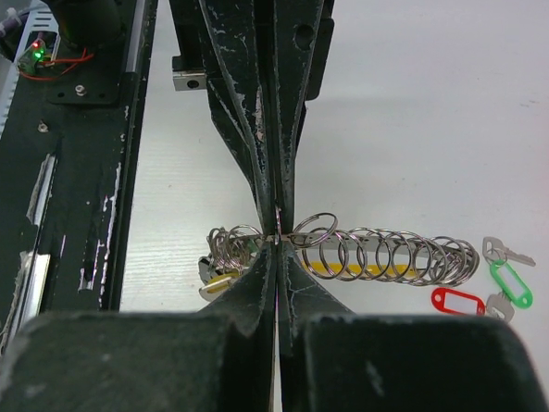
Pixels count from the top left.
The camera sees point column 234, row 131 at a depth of 179 millimeters.
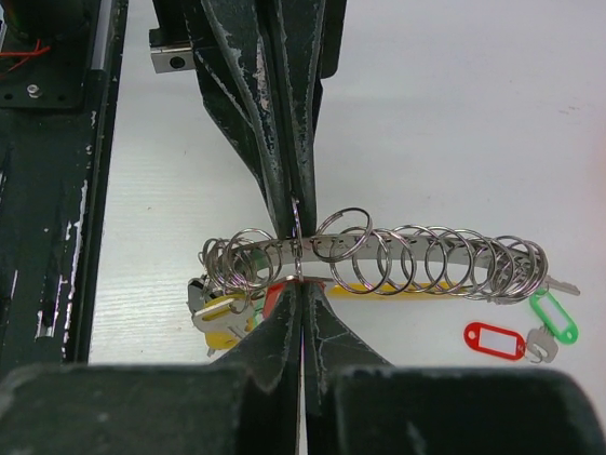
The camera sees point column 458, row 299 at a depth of 327 millimeters.
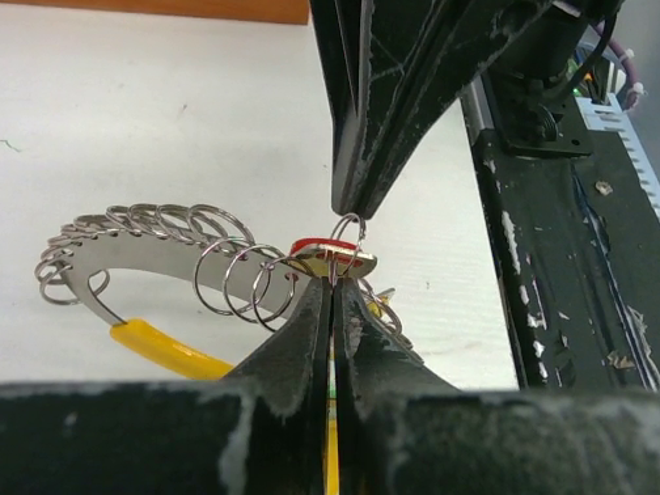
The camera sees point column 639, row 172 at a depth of 366 millimeters.
